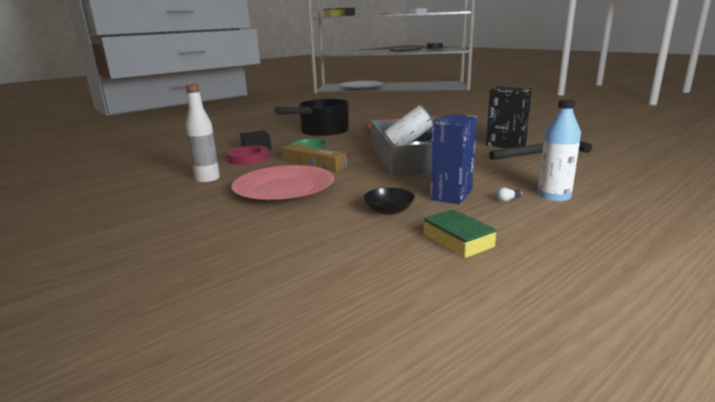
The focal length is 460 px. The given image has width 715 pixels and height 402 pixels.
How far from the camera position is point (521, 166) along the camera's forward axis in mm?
1167

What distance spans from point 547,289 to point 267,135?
3.141 feet

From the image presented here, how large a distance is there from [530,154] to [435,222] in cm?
59.3

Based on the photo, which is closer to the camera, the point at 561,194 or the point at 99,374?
the point at 99,374

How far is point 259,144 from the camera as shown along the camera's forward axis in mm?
1377

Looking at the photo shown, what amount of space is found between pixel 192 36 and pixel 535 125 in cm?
144.2

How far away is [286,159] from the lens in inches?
50.10

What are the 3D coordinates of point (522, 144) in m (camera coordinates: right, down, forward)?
(0.470, -0.160, 1.314)

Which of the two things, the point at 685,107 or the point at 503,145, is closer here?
the point at 503,145

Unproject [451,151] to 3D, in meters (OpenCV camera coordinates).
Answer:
(0.187, -0.098, 0.918)

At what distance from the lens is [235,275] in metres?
0.72

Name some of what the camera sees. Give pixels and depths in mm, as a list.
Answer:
- box (314, 157): 1204 mm
- plate (282, 182): 1105 mm
- bottle (200, 138): 1100 mm

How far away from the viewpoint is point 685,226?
0.82 m

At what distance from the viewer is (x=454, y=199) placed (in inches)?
37.43

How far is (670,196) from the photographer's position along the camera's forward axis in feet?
3.12

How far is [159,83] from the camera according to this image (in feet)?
6.91

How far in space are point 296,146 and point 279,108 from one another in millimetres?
164

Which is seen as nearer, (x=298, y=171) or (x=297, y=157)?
(x=298, y=171)
